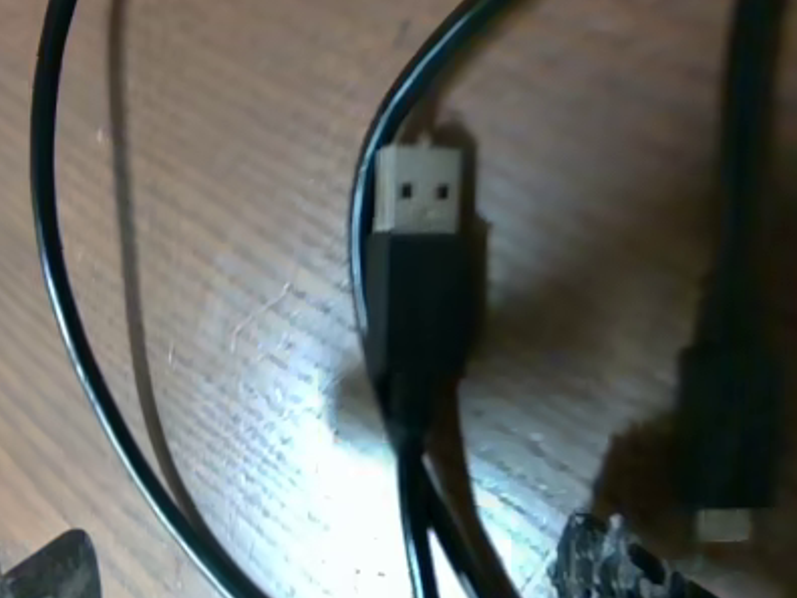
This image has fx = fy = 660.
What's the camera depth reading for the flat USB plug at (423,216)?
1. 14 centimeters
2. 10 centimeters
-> 2. 10 centimeters
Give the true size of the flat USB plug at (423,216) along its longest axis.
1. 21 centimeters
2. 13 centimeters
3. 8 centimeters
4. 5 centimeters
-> 4. 5 centimeters
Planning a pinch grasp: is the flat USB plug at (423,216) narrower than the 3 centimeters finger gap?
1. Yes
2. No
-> 1. Yes
